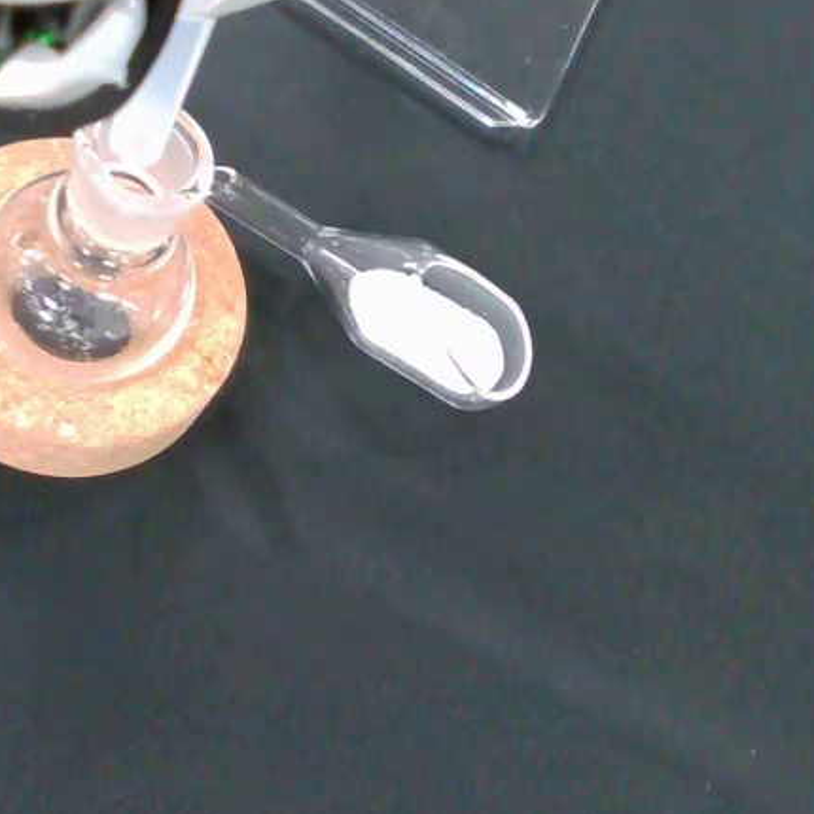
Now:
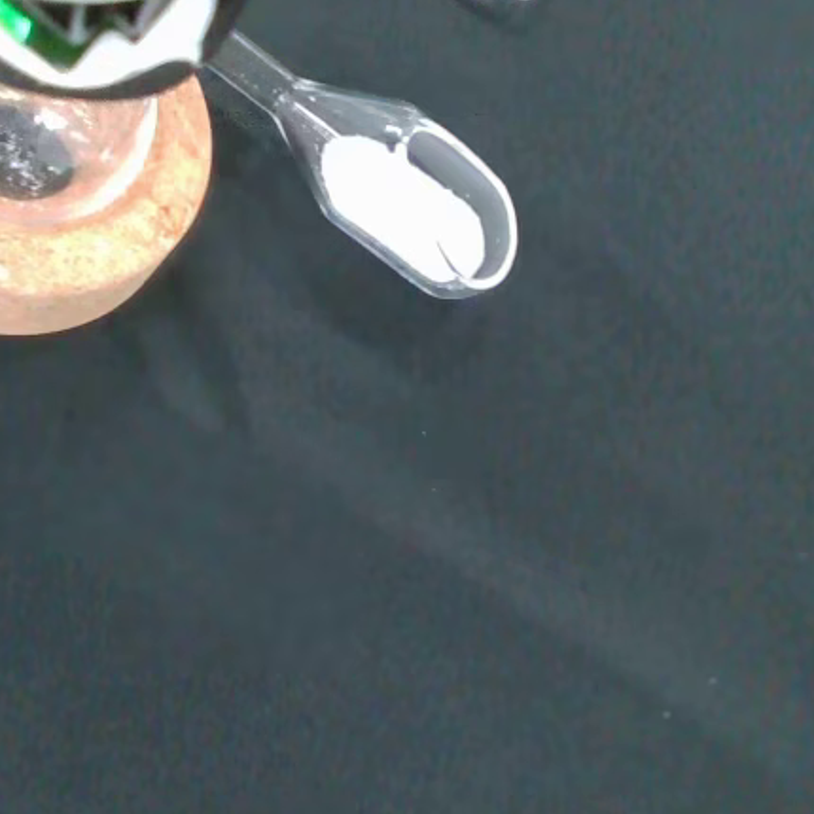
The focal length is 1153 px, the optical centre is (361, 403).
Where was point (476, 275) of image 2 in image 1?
[495, 387]
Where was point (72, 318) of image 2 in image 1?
[133, 459]
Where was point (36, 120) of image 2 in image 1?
[96, 297]
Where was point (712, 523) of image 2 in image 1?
[743, 600]
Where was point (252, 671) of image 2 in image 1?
[310, 768]
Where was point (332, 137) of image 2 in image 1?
[355, 274]
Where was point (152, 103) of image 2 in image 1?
[192, 267]
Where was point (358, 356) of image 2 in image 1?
[392, 469]
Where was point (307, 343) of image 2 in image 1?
[345, 461]
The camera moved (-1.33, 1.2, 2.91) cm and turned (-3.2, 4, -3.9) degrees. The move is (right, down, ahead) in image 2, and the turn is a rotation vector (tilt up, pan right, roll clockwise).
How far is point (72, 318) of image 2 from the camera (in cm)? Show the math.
Same point in image 1: (133, 459)
Lens distortion: small
With the camera's turn undone = (133, 459) rotated by (3.2, -4, 3.9) degrees = (47, 376)
Shift in y = 376 - 318 = 58 px
Pixels from centre = 376 - 403 = -27 px
Depth = (focal length * move down - pixels from centre * move ahead) / shift = (1153 * 1.2 - (-27) * 2.91) / 58 = (1383.6 - (-78.57)) / 58 = 1462.17 / 58 = 25.2 cm
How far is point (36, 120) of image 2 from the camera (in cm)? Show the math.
Same point in image 1: (96, 297)
Lens distortion: small
With the camera's turn undone = (96, 297) rotated by (3.2, -4, 3.9) degrees = (18, 208)
Shift in y = 208 - 120 = 88 px
Pixels from centre = 208 - 403 = -195 px
Depth = (focal length * move down - pixels from centre * move ahead) / shift = (1153 * 1.2 - (-195) * 2.91) / 88 = (1383.6 - (-567.45)) / 88 = 1951.05 / 88 = 22.2 cm
